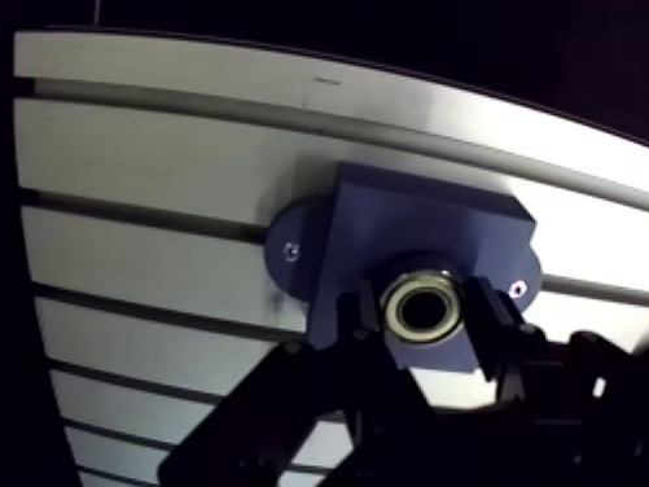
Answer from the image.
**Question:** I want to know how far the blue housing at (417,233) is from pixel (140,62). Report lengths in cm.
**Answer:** 12.1 centimetres

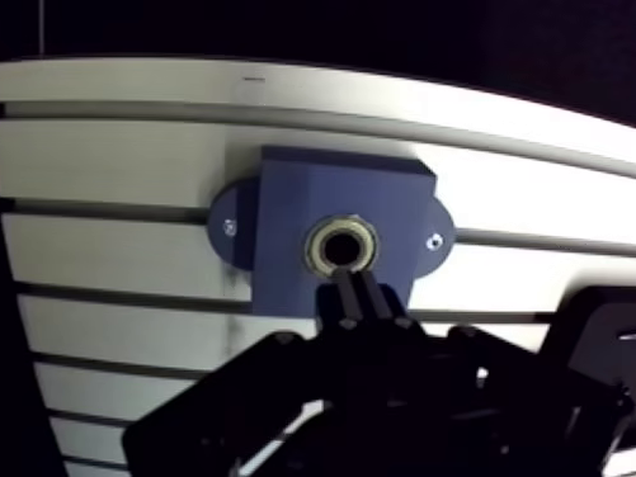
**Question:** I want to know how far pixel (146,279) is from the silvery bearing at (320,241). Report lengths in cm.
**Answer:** 9.5 centimetres

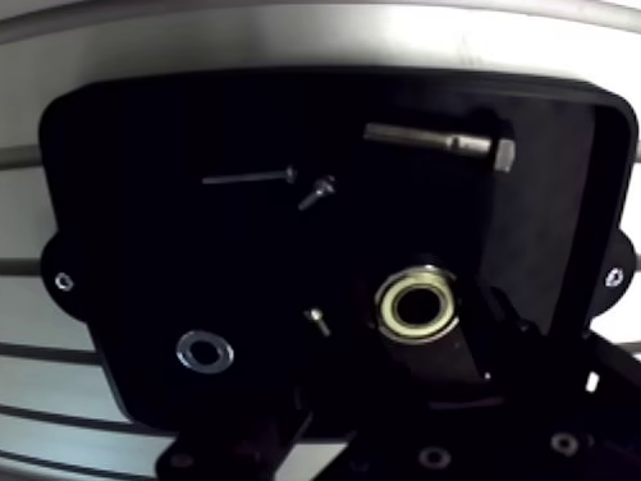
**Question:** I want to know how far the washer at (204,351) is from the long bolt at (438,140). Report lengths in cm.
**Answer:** 12.5 centimetres

